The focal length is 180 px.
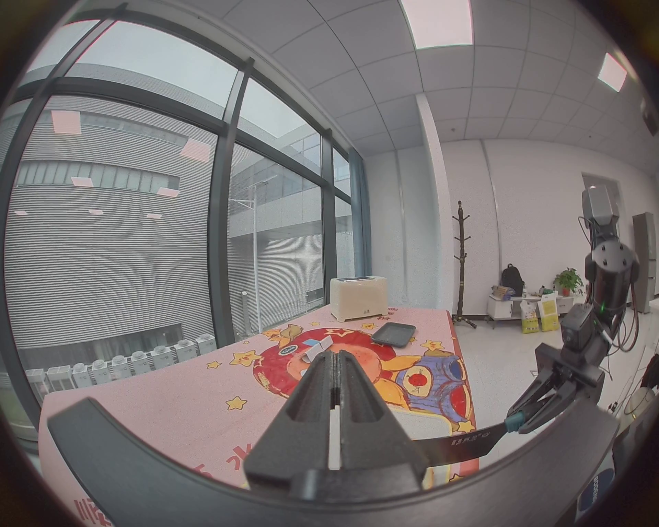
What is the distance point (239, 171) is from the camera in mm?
1205

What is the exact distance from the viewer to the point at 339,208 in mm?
2630

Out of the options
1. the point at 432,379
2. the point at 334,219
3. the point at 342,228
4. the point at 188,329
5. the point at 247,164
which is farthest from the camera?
the point at 342,228

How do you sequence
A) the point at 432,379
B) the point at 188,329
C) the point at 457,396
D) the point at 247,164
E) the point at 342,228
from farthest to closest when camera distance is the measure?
the point at 342,228 → the point at 247,164 → the point at 188,329 → the point at 432,379 → the point at 457,396

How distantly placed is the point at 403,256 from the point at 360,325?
2.455m

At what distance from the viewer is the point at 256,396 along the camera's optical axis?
0.262 m

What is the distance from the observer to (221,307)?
3.295ft

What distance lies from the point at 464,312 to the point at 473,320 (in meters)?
0.192

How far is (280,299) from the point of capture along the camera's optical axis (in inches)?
62.35

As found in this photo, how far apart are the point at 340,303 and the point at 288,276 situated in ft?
3.639

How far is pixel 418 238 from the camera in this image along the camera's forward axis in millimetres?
2641

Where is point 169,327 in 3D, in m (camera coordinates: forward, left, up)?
(0.796, 0.947, -0.385)

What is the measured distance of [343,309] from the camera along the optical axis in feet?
2.180

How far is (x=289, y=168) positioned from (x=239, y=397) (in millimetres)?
1872

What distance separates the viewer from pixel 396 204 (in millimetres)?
2807

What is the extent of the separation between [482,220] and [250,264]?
9.975ft

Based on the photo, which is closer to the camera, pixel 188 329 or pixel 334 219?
pixel 188 329

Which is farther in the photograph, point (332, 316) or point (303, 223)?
point (303, 223)

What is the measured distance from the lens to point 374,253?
304.7cm

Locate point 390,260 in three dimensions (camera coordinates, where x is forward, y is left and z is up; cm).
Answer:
(290.3, -102.6, 3.8)

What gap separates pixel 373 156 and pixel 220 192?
9.536 feet

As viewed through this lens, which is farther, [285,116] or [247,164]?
[285,116]

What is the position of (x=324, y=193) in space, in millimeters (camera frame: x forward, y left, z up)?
(2228, 58, 893)
